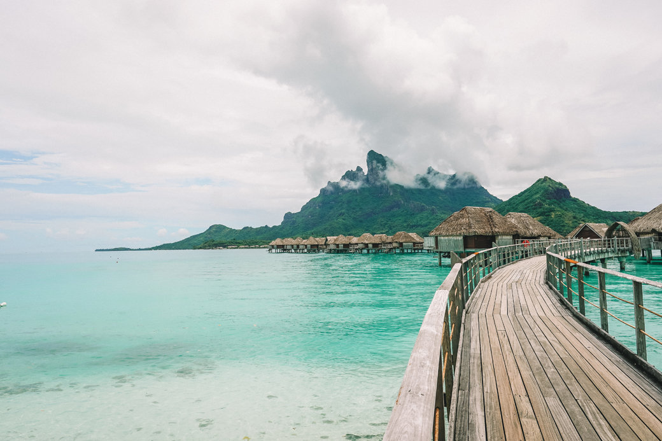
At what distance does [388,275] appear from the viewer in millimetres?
34312

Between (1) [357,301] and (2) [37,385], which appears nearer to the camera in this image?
(2) [37,385]

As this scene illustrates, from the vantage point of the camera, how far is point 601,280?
558cm

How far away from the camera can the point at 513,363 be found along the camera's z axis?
4.46 m

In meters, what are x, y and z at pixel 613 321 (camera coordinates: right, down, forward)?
(10.06, 3.60, 13.34)

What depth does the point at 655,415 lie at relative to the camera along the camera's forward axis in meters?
3.19

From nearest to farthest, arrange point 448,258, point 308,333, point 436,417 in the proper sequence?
1. point 436,417
2. point 308,333
3. point 448,258

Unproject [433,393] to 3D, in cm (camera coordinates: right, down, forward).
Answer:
(42, 71, 155)

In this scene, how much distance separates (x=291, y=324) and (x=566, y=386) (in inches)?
514

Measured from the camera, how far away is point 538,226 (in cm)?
4422

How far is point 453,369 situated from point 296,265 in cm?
5341

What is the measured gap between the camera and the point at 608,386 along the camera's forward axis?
374cm

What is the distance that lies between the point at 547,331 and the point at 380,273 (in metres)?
30.3

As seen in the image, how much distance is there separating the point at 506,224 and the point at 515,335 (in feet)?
121

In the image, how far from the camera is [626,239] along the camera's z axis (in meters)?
32.6

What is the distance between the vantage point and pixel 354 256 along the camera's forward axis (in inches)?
2867

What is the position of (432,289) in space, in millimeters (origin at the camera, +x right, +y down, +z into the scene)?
(6618, 4481, 24453)

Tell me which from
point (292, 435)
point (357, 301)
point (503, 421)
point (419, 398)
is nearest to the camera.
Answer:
point (419, 398)

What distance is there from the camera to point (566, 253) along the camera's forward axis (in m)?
21.3

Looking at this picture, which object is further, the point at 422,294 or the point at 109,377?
the point at 422,294

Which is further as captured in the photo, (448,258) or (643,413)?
(448,258)

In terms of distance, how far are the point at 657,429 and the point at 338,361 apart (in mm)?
8431

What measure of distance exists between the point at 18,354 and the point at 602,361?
56.1 ft
